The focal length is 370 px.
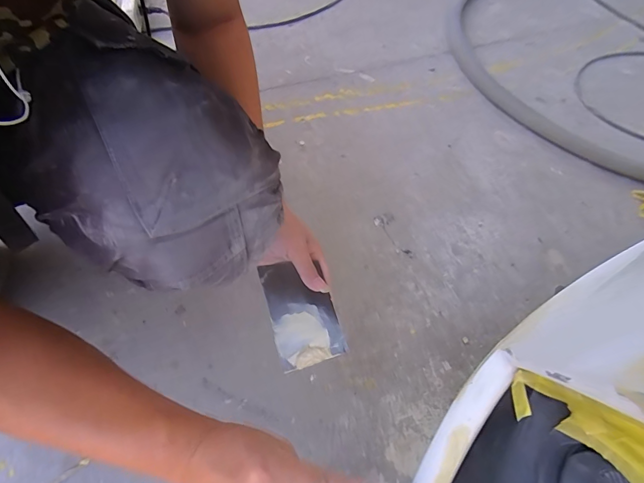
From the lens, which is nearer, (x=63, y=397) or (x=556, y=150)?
(x=63, y=397)

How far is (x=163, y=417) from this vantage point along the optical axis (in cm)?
29.5

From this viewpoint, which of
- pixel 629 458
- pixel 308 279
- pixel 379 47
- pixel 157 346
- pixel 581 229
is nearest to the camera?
pixel 629 458

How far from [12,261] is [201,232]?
20.84 inches

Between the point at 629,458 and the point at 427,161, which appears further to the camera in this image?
the point at 427,161

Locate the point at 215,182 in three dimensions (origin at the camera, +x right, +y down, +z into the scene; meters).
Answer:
(-0.069, -0.038, 0.235)

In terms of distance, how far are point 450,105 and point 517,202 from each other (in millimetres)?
255

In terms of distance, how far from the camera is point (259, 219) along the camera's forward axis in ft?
0.891

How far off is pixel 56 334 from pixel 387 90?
0.754 m

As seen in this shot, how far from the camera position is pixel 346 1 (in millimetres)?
959

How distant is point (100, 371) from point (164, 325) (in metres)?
0.255

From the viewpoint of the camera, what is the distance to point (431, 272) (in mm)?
625

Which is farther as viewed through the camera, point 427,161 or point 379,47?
point 379,47

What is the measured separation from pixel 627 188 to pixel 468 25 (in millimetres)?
522

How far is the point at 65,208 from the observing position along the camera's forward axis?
25.1 centimetres

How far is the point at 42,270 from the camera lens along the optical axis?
22.17 inches

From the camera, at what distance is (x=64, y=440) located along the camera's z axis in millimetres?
271

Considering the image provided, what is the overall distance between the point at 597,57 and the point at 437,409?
34.54 inches

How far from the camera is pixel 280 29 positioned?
0.881 m

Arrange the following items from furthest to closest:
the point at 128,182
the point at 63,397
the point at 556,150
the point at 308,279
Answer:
the point at 556,150, the point at 308,279, the point at 63,397, the point at 128,182

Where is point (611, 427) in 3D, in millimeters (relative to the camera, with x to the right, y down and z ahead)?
(137, 88, 188)

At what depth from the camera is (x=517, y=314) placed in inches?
23.63

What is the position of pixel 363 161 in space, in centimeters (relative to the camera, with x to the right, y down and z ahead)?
(7.8, -15.5, 72.8)
